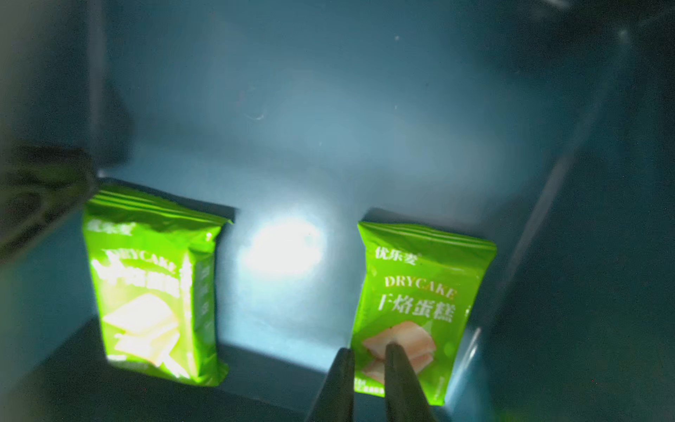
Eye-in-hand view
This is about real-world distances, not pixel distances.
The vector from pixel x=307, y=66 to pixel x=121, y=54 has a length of 7 centimetres.
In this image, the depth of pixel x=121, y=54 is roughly 9 centimetres.
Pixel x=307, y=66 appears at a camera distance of 9 centimetres.
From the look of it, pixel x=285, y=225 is 11 centimetres from the camera.
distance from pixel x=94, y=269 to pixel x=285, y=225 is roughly 8 centimetres
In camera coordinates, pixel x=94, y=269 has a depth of 10 centimetres.
